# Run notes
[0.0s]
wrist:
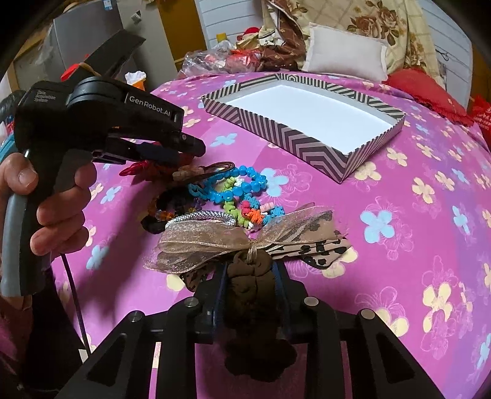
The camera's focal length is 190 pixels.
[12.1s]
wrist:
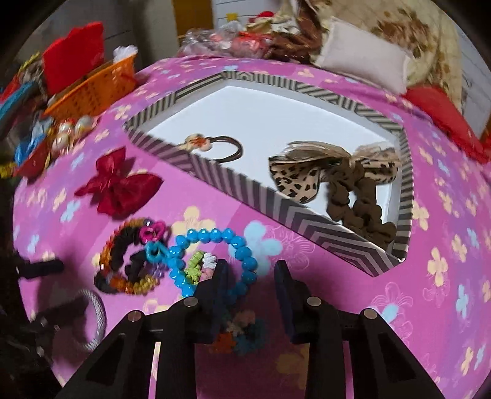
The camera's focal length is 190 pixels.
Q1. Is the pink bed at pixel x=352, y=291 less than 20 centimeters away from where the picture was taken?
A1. yes

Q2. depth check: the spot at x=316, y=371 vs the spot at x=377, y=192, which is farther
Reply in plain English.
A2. It's the spot at x=377, y=192.

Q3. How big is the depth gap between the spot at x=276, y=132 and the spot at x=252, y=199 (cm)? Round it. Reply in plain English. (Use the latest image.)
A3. The spot at x=276, y=132 is farther by 7 centimeters.

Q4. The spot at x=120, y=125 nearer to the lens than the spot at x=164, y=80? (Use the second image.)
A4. yes

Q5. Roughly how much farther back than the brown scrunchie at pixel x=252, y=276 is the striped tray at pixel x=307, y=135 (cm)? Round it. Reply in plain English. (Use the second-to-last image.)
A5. That's about 6 centimeters.

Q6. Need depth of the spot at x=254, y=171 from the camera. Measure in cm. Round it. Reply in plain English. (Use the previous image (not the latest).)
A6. 19 centimeters or so.

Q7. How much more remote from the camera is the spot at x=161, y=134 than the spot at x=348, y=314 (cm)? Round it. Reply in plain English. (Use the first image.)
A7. By about 6 centimeters.

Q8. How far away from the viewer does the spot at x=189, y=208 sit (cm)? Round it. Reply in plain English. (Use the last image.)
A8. I'd say 16 centimeters.

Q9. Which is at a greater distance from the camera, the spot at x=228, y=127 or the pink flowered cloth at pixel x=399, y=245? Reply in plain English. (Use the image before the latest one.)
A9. The spot at x=228, y=127.

